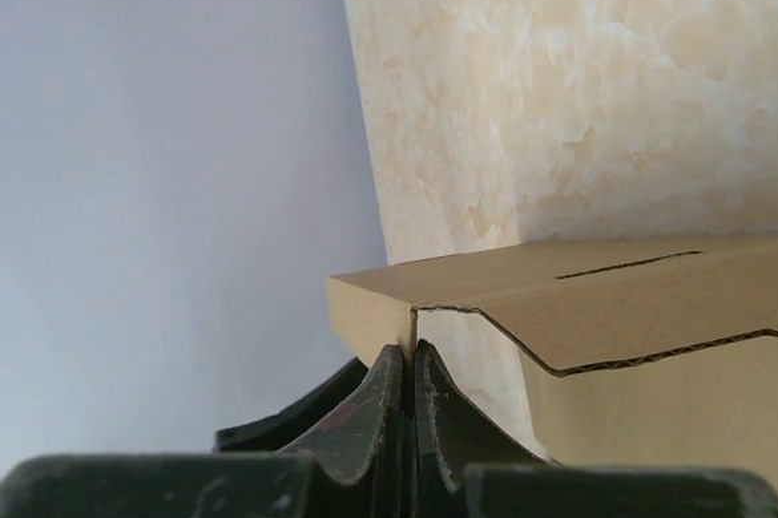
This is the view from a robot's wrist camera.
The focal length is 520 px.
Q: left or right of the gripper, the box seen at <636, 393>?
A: Pretty sure it's right.
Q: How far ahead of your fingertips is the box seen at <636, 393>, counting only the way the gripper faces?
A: About 0.048 meters.
